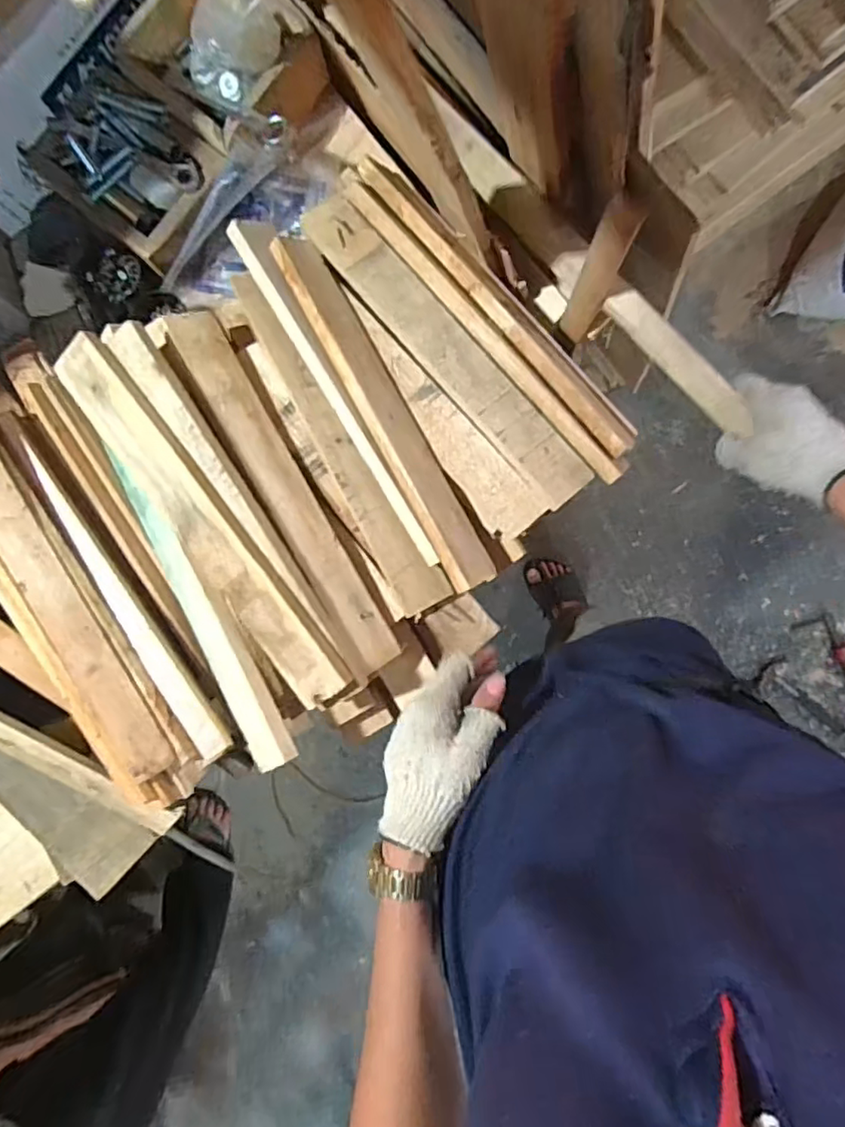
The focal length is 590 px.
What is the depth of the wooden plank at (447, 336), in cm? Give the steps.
Edges: (314, 208), (577, 494)
Actual size ≈ 37.2 cm
Apparent size = sqrt((577 - 314)^2 + (494 - 208)^2) = 389 px
Depth = focal length * actual size / apparent size = 590 * 37.2 / 389 = 56.4 cm
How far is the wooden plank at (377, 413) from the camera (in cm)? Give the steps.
Edges: (289, 238), (480, 584)
Actual size ≈ 36.9 cm
Apparent size = sqrt((480 - 289)^2 + (584 - 238)^2) = 395 px
Depth = focal length * actual size / apparent size = 590 * 36.9 / 395 = 55.1 cm
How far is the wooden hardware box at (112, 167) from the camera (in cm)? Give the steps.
Edges: (63, 107), (198, 211)
Actual size ≈ 17.0 cm
Apparent size = sqrt((198 - 63)^2 + (211 - 107)^2) = 170 px
Depth = focal length * actual size / apparent size = 590 * 17.0 / 170 = 59.0 cm
